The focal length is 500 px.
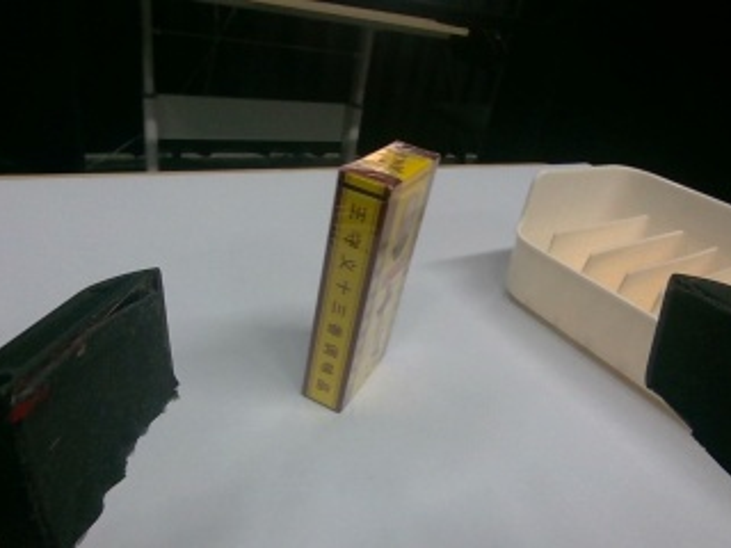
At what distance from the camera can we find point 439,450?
238 mm

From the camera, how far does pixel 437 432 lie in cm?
24.7

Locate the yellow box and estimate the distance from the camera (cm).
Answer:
[371,275], 21.1 cm

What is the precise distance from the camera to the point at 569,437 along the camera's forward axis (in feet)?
0.851

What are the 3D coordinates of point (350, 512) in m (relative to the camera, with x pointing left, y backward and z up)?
(0.006, -0.202, -0.098)

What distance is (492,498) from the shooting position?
8.63 inches

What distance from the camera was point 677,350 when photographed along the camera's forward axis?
0.279ft

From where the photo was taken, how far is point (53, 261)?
1.043 ft

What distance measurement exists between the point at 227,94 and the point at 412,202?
6.501 ft

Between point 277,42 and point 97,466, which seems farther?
point 277,42

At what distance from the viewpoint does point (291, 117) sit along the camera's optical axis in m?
1.928

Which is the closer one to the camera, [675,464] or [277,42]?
[675,464]

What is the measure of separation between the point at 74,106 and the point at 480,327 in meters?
1.705

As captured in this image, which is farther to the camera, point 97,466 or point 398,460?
point 398,460

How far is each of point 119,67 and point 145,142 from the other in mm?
267

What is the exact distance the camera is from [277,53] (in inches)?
80.06

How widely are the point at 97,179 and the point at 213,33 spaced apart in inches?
65.91

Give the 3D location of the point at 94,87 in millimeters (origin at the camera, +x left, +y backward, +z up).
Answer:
(937, -1701, 644)
